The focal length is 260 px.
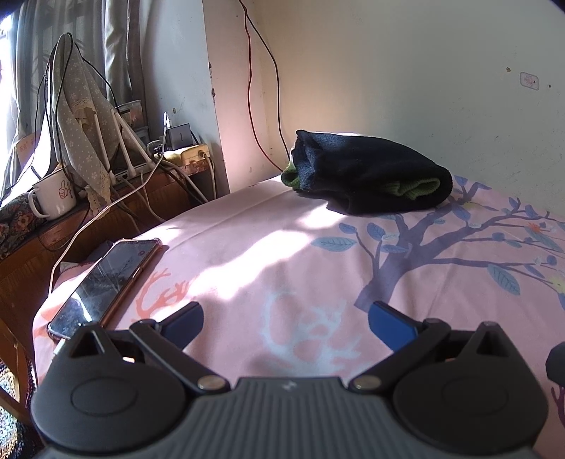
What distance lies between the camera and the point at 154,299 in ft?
0.687

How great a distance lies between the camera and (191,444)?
40 millimetres

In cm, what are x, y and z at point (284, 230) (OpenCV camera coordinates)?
(-0.5, -1.4, 28.9)

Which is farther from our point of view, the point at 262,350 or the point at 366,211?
the point at 366,211

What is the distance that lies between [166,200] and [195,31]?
0.408 meters

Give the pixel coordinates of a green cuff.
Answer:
[419,187]

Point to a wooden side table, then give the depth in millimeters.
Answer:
[116,215], 440 millimeters

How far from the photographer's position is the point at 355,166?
0.307 m

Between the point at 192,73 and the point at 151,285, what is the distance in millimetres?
533

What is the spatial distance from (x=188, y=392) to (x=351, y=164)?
0.303 metres

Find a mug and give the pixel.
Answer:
(54, 196)

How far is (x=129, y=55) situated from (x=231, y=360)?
952 millimetres

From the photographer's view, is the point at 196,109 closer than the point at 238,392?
No

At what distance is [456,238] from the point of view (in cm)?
24.3

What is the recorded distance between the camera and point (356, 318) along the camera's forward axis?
172mm

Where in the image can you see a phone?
(106, 282)

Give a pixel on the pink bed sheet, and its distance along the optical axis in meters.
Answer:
(268, 254), 0.251 meters

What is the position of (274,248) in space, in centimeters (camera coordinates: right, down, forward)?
(-1.4, 0.4, 25.9)

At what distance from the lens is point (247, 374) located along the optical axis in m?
0.142

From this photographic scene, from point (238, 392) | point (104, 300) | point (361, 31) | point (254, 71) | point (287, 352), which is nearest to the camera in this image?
point (238, 392)

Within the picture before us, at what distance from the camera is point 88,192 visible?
0.377 metres

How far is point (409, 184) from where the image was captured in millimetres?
304
